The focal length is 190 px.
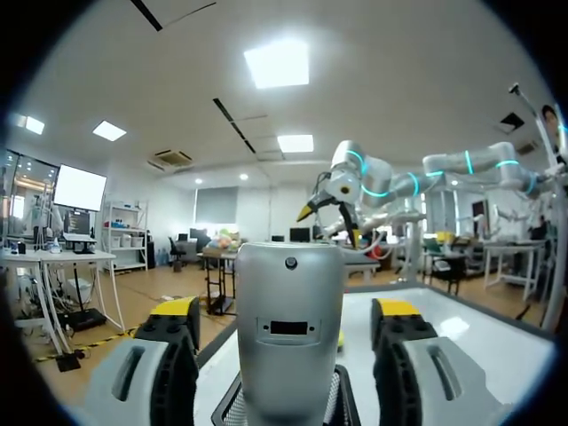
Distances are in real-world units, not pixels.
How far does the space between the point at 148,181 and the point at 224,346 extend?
5334 mm

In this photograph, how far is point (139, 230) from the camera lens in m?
3.44

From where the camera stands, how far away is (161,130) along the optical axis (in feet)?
7.65

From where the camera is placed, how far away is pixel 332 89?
1.79 meters

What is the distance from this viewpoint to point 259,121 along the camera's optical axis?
8.248 feet

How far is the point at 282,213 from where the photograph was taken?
520.1 centimetres

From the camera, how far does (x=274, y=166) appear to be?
4139 mm

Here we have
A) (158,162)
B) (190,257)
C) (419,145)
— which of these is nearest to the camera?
(419,145)

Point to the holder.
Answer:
(232, 409)

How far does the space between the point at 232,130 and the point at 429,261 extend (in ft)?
11.96

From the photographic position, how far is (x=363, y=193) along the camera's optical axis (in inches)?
24.21

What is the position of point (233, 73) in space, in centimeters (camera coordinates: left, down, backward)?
(58.5, -157.5, -150.6)

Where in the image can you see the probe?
(288,355)

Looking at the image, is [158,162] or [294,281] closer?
[294,281]

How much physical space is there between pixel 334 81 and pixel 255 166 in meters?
2.77

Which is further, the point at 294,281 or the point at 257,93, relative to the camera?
the point at 257,93

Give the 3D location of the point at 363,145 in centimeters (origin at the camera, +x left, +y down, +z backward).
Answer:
(-141.8, -139.1, -316.4)

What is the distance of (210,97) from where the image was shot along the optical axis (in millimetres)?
1846

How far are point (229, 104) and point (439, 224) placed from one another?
17.739 feet
